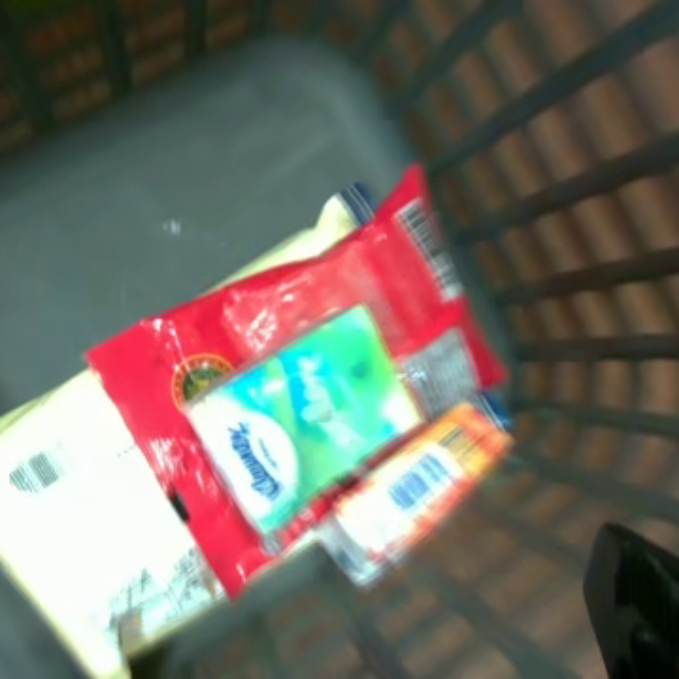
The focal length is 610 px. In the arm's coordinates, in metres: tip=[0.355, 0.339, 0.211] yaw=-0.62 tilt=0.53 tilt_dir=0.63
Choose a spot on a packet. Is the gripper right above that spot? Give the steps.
Packet: at (397, 506)
Spot straight below the gripper: (211, 444)
Offset right in the picture ≈ 0.068 m
Offset up in the picture ≈ -0.021 m
Picture right, in the arm's axes = (cos(yaw), sin(yaw)) = (cos(-0.62), sin(-0.62)) = (0.814, -0.581)
Picture up, in the arm's axes = (-sin(yaw), cos(yaw)) = (0.581, 0.814)
Move = offset right × picture right + offset up × picture up = 0.068 × (0.814, -0.581) + (-0.021) × (0.581, 0.814) = (0.043, -0.057) m
New position = tip + move = (0.355, 0.339) + (0.043, -0.057) = (0.398, 0.282) m
Length of the move = √(0.043² + (-0.057)²) = 0.071 m
Lined up (within 0.02 m)? 0.071 ≥ 0.02, so no
